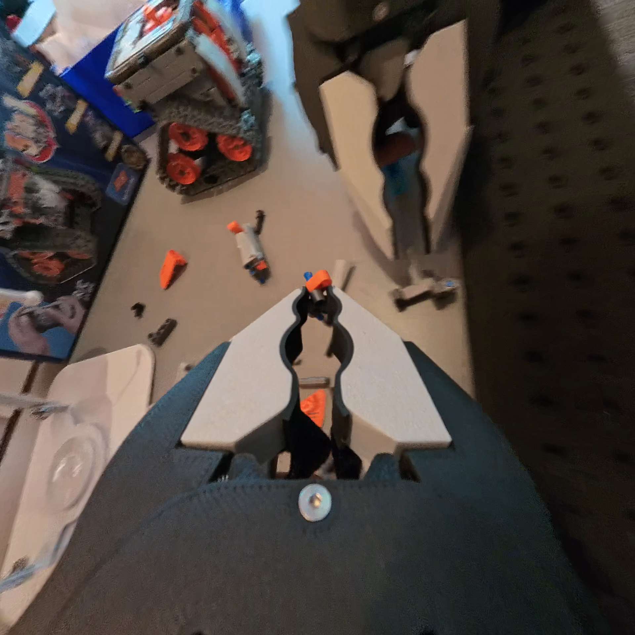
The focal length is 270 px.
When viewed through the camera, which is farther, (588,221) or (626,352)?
(588,221)

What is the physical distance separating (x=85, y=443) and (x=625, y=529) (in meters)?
0.379

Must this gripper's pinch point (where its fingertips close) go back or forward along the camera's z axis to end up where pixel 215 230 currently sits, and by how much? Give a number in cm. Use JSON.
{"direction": "forward", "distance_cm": 14.7}

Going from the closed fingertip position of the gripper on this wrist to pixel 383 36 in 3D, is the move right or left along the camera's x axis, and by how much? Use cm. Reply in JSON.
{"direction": "right", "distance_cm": 3.2}

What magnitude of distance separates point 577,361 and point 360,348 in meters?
0.117

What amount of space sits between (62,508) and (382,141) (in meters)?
0.402

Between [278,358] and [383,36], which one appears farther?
[383,36]

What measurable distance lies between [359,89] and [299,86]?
0.105 feet

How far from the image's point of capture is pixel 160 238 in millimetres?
335

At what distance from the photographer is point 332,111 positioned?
5.56 inches

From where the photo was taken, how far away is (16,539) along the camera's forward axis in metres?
0.258

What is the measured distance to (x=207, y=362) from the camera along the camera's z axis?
8.6 cm

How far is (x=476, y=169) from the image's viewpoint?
7.11 inches

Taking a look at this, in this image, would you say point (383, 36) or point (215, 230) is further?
point (215, 230)

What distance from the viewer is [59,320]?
31.8 cm

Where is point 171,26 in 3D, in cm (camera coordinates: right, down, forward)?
(-11.9, -23.7, 21.7)

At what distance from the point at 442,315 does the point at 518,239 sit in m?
0.060

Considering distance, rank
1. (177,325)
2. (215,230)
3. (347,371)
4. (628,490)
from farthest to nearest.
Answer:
1. (215,230)
2. (177,325)
3. (628,490)
4. (347,371)

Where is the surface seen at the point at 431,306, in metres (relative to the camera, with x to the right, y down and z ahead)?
(0.079, -0.008, 0.183)

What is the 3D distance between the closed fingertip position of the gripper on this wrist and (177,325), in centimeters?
19.0

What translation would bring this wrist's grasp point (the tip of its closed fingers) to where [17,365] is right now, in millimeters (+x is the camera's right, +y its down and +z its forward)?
(-420, 82, 221)

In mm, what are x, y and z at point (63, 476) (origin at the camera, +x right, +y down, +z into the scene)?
(-239, 150, 251)

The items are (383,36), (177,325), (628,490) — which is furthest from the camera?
(177,325)

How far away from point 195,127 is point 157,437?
11.85 inches

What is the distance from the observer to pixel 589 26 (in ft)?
0.592

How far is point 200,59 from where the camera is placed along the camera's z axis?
234 mm

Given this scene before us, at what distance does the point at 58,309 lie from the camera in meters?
0.317
